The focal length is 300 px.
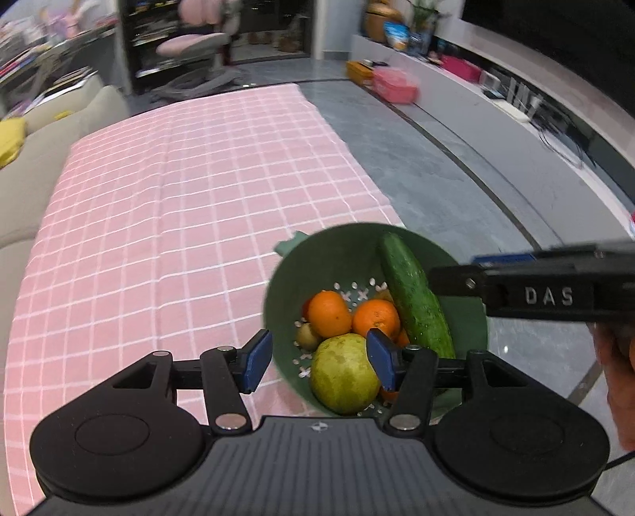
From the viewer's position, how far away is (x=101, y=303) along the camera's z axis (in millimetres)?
303

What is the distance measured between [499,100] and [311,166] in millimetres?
1421

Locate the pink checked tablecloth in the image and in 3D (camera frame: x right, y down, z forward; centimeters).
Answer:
(179, 206), at (-21.4, -8.8, 41.1)

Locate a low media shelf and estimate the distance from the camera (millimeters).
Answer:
[496, 111], 1165 millimeters

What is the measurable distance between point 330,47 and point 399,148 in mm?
1785

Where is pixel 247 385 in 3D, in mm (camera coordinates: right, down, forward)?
(-26, 43, 97)

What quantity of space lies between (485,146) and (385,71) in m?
0.87

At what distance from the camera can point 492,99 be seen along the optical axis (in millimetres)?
1210

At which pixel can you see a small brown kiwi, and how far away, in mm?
[308, 336], 276 mm

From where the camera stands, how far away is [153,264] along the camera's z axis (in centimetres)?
34.5

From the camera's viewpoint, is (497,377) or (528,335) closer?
(497,377)

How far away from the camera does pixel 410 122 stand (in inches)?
60.31

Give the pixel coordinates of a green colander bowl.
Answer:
(337,250)

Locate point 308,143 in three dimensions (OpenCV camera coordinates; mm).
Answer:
(-21, -234, 536)

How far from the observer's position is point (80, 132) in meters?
0.66

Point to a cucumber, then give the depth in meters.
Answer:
(413, 298), 0.253 meters

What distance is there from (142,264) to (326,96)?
1748 millimetres

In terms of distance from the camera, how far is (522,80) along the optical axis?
43.93 inches

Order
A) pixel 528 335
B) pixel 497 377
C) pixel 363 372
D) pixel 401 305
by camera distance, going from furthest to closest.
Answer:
1. pixel 528 335
2. pixel 401 305
3. pixel 363 372
4. pixel 497 377

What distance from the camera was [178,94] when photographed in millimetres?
1524

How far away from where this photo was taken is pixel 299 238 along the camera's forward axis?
10.80 inches

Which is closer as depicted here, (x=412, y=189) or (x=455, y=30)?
(x=412, y=189)

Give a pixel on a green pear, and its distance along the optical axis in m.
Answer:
[343,379], 0.224 m
